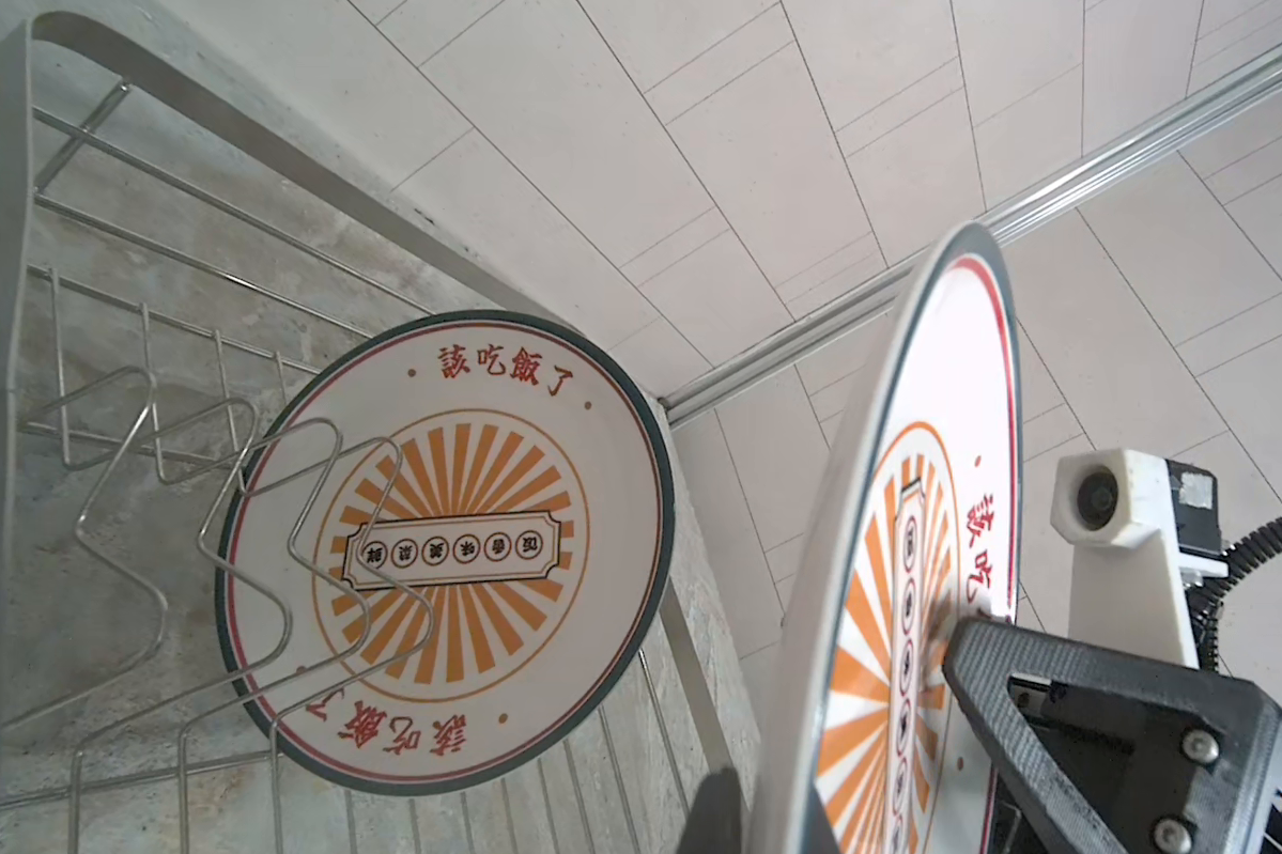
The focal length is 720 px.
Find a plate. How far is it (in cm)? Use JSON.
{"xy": [450, 519], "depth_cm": 28.4}
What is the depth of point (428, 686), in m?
0.259
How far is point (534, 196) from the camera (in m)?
0.631
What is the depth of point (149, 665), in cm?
24.6
